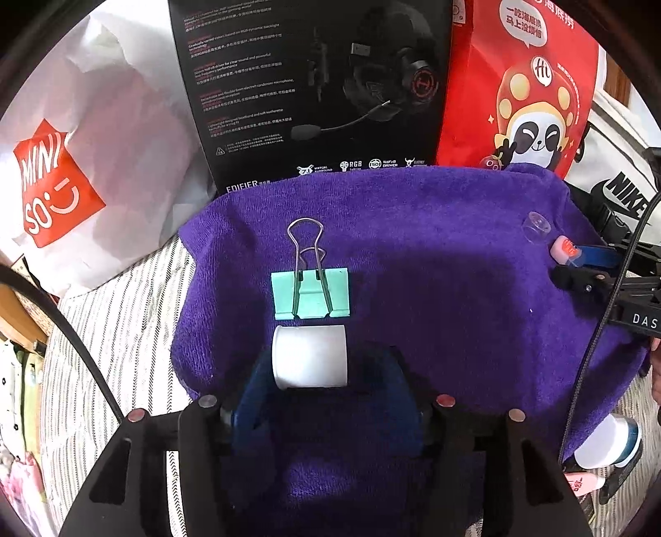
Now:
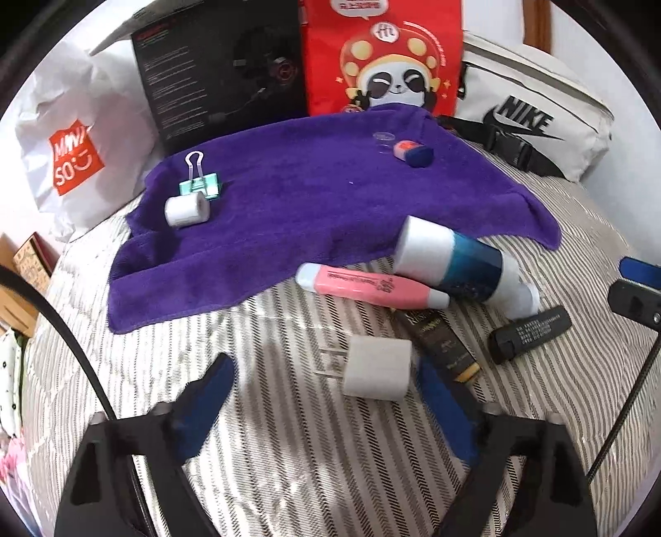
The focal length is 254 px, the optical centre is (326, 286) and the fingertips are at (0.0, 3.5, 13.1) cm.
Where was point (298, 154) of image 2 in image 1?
[438, 229]
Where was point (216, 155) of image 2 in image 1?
[319, 209]
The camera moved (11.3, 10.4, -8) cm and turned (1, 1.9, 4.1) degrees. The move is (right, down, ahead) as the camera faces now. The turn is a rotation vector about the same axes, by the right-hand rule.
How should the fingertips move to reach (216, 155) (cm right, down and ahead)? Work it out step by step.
Match in image 1: (319, 209)
Lens distortion: too large to triangulate
Estimated depth ≈ 25.1 cm
Right of the camera ≈ -12.9 cm
Down from the camera ≈ -15.5 cm
Offset = (right, down, depth) − fingertips = (-12.9, -15.5, 25.1) − (0.0, 3.5, 13.1) = (-12.9, -19.0, 12.0) cm
Between the fingers? no
